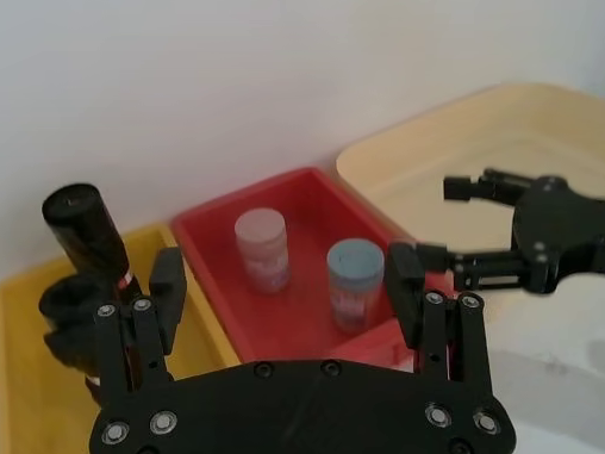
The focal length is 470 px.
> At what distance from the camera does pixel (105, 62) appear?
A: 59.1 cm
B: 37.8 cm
B
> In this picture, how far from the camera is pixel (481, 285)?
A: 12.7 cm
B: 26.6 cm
B
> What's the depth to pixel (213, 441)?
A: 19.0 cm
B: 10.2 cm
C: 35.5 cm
B
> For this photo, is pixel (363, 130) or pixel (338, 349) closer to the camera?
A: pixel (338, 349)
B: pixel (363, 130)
A
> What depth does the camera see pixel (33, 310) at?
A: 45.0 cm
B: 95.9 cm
A
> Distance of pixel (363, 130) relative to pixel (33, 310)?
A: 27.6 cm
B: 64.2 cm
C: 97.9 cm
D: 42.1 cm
D
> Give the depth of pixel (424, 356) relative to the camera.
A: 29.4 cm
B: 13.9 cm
B
